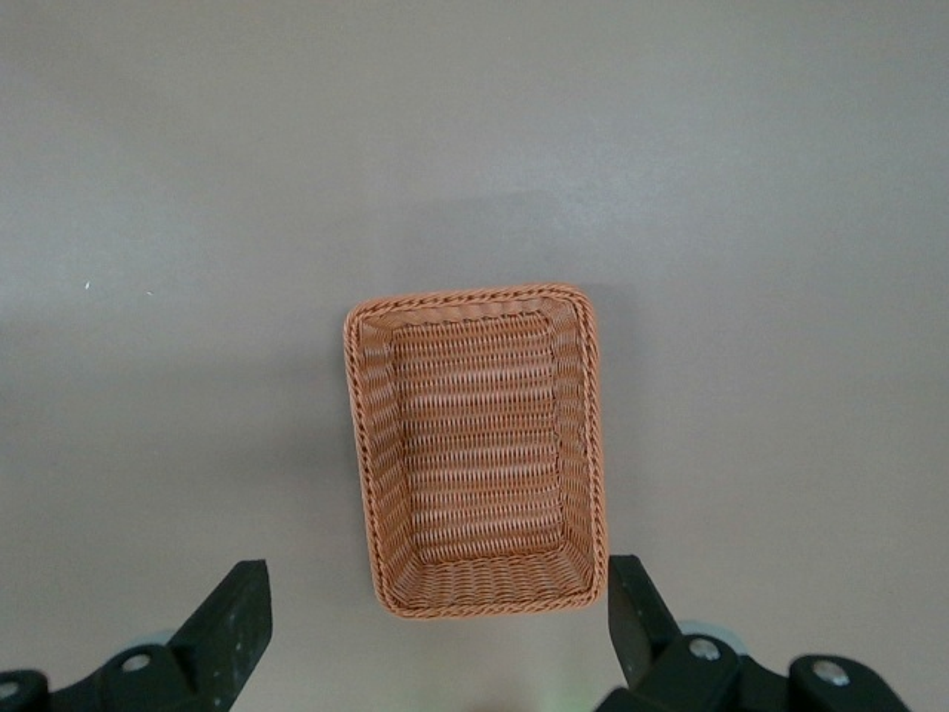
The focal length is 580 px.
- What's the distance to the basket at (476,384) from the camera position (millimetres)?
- It's 622 mm away.
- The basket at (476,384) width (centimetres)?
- Something like 24.1 cm.
